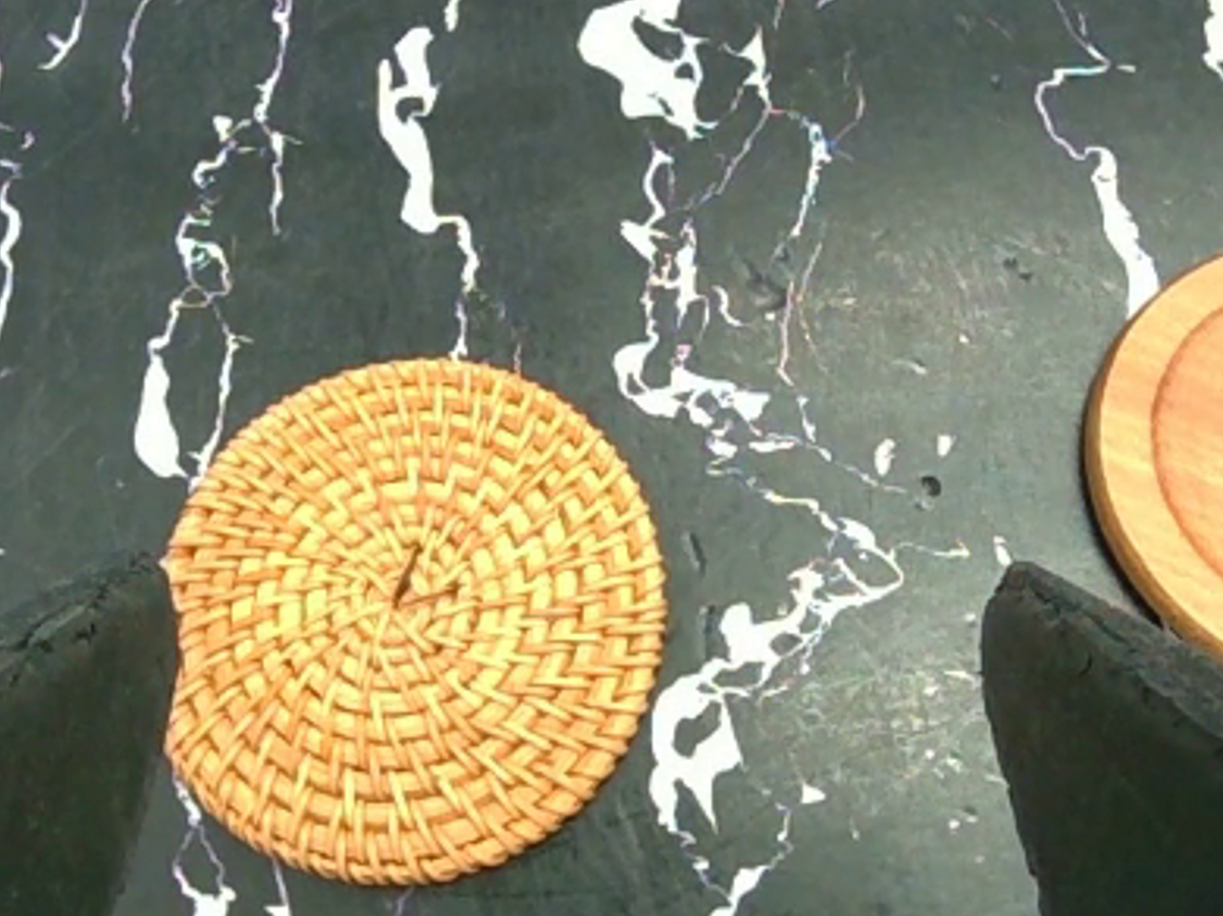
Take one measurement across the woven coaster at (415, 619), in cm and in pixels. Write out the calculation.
Actual size ~ 9.9 cm
Opposite edges: (411, 359), (420, 882)
Size in the image = sqrt((420 - 411)**2 + (882 - 359)**2) = 523 px
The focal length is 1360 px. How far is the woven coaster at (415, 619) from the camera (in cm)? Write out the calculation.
Depth = focal length * actual size / size in the image = 1360 * 9.9 / 523 = 25.7 cm
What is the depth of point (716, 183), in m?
0.284
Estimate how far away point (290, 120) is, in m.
0.299
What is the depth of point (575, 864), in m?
0.238
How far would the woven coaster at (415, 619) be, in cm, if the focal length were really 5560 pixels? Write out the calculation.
Depth = focal length * actual size / size in the image = 5560 * 9.9 / 523 = 105.2 cm
